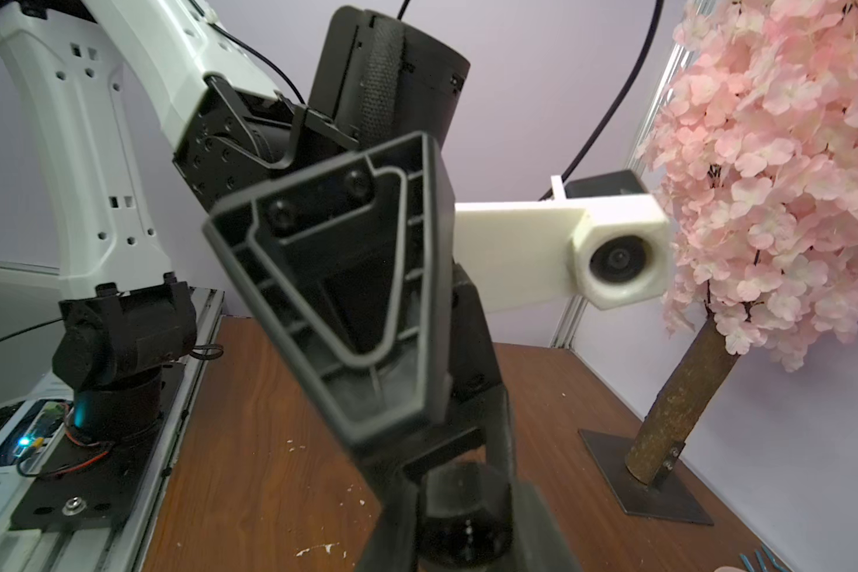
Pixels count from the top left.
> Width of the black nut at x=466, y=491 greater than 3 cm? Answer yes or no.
no
